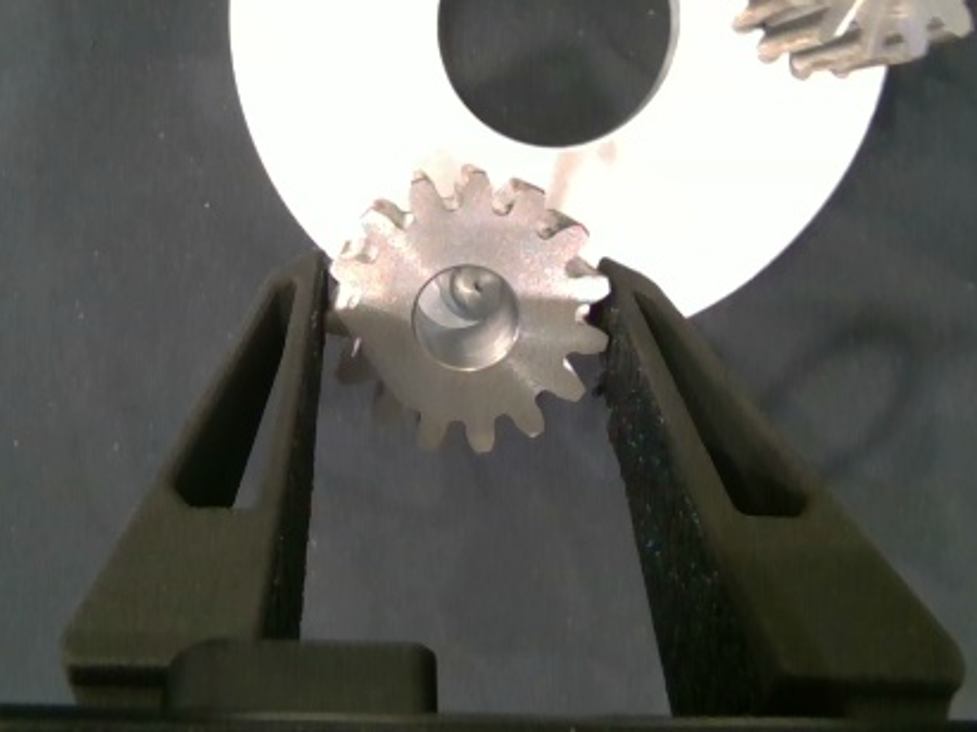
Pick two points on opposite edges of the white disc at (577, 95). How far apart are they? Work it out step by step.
Actual span ≈ 13.7 cm
Edge pixels: (241, 95), (878, 95)
Span in pixels = 878 - 241 = 637 px
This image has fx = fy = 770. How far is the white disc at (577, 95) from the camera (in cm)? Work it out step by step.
Depth = focal length · actual span / span in pixels = 770 · 13.7 / 637 = 16.6 cm
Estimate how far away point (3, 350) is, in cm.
18.4
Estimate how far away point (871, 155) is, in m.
0.172
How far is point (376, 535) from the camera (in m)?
0.193
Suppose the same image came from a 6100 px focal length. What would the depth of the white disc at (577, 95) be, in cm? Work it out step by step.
Depth = focal length · actual span / span in pixels = 6100 · 13.7 / 637 = 131.2 cm
